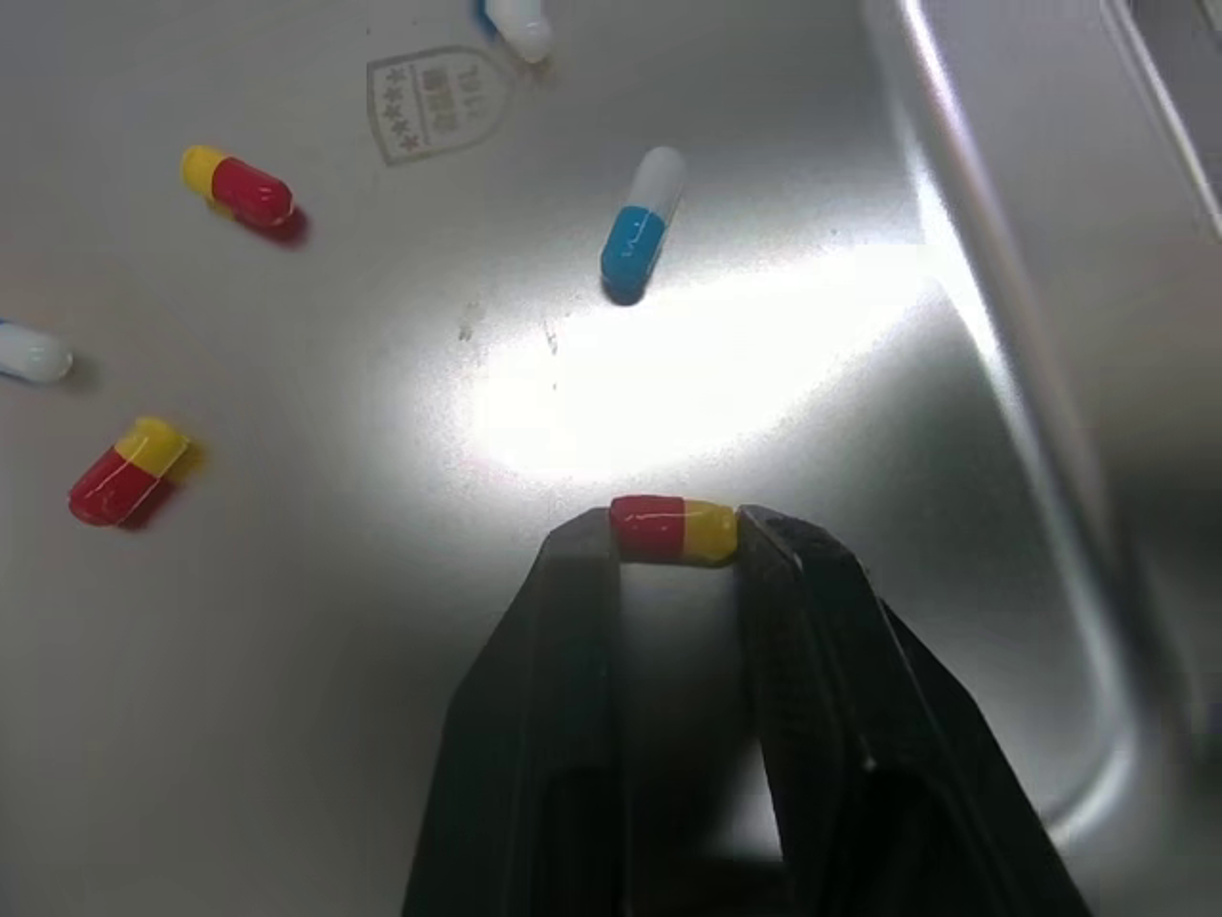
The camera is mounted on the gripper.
Operator: What is the true length of the red-yellow capsule at 663,530, not its size in pixels?
Options: 5.7 cm | 3.0 cm | 1.6 cm
Robot: 1.6 cm
Operator: Estimate how far from the lens the red-yellow capsule at 663,530 is.
Options: 4.5 cm | 9.8 cm
Robot: 9.8 cm
